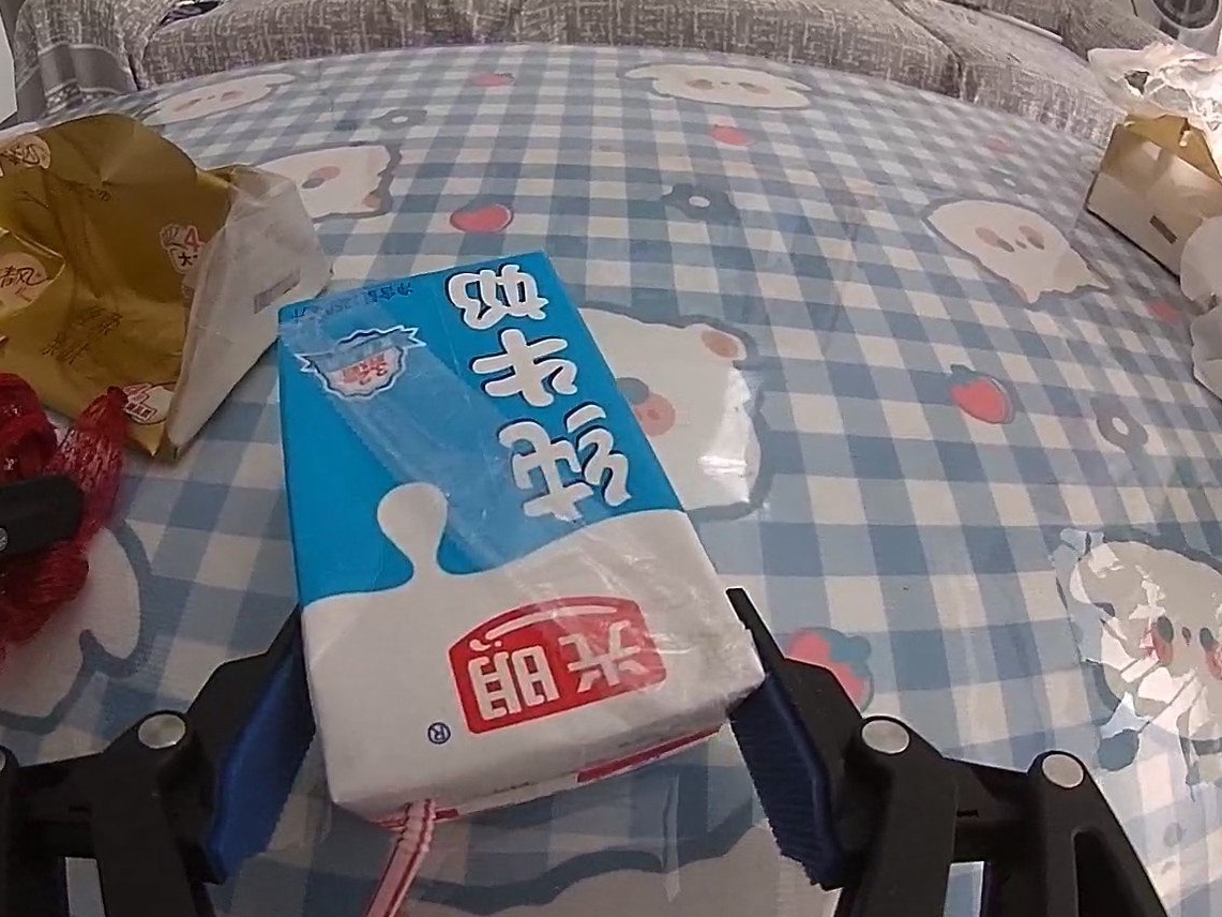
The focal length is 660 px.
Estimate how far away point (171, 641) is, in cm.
13.3
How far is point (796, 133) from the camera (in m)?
0.301
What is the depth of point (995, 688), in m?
0.119
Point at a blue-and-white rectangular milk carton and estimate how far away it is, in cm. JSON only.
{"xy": [517, 620], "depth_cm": 9.4}
